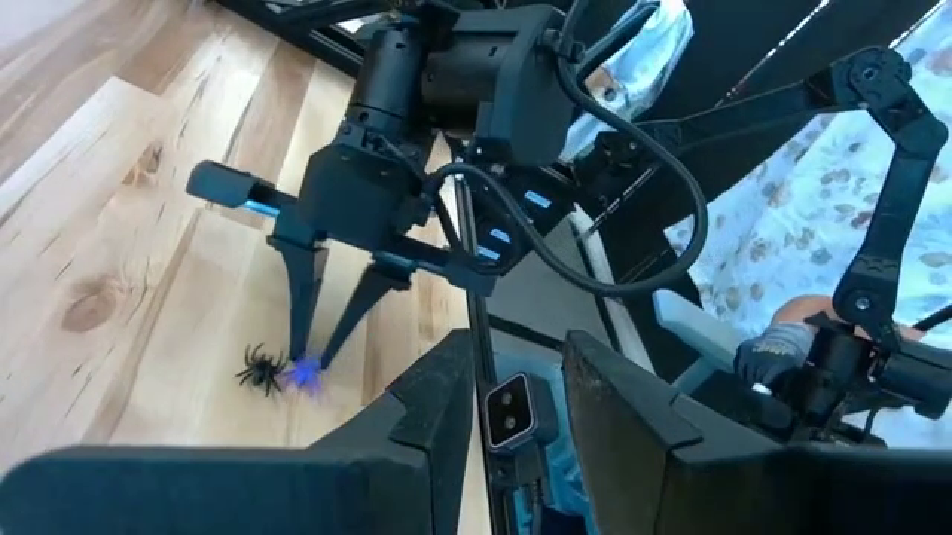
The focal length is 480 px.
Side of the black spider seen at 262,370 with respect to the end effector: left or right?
Left
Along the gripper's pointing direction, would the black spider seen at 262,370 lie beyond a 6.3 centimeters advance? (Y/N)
Y
